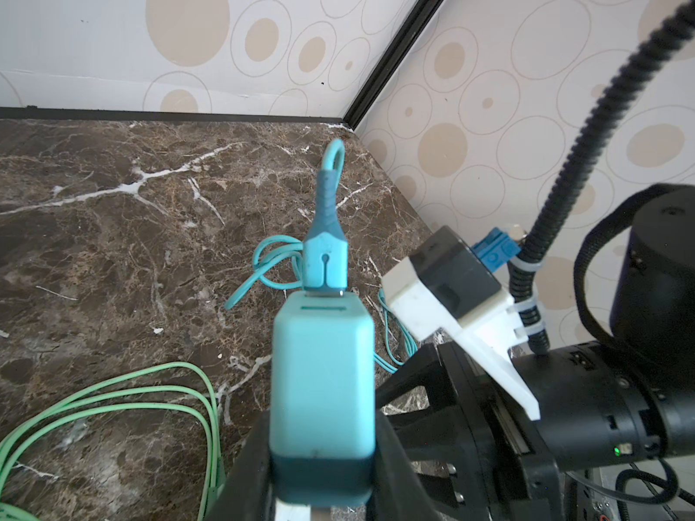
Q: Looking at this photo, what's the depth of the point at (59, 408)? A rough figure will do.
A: 18 centimetres
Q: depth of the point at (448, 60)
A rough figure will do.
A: 60 centimetres
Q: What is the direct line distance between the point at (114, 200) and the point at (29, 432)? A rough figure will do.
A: 19 centimetres
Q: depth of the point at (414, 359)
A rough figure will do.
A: 20 centimetres
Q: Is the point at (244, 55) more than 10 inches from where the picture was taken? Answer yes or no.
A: yes
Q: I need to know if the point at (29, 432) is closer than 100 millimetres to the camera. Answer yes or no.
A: no
